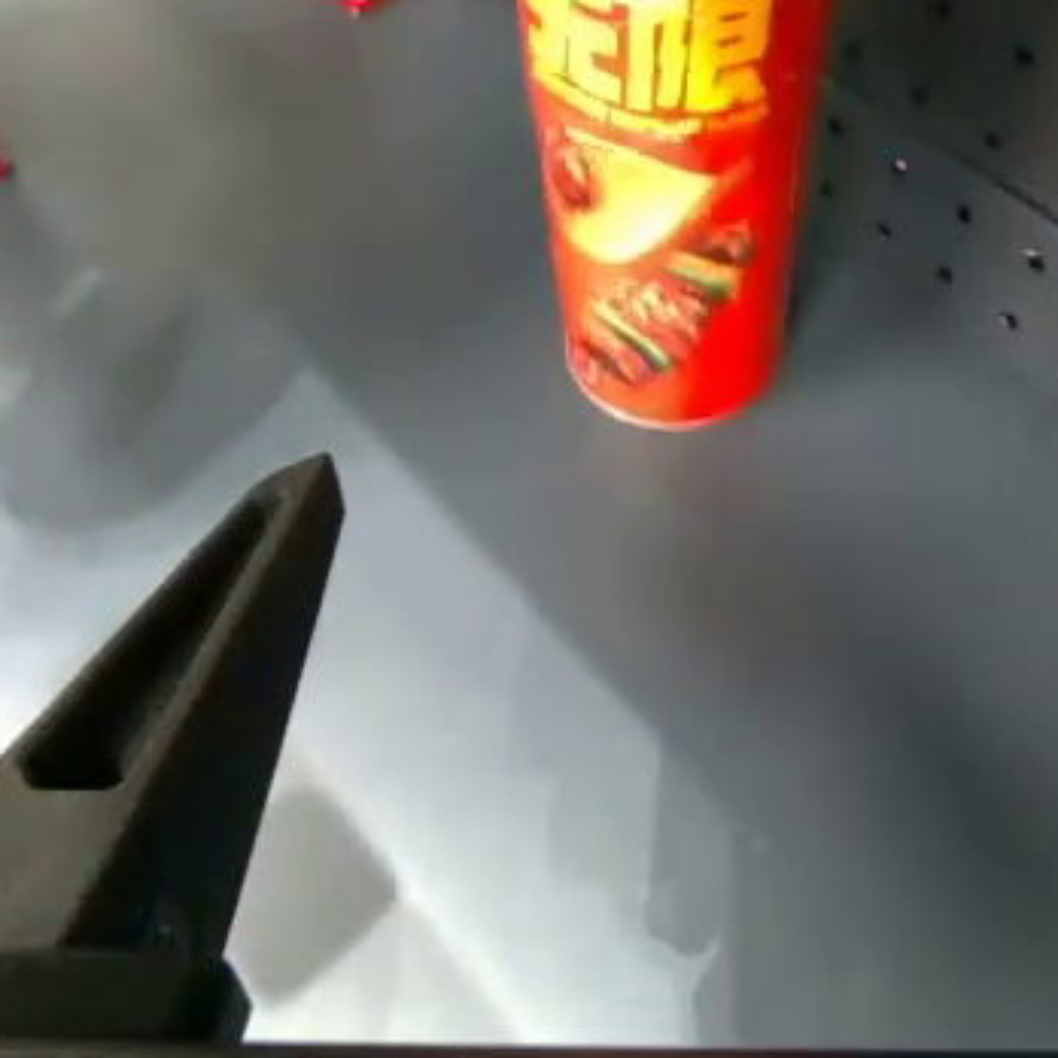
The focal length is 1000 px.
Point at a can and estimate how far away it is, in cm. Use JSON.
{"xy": [673, 56], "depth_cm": 19.5}
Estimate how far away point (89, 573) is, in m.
0.283
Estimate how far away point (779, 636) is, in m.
0.274
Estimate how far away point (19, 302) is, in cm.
33.0
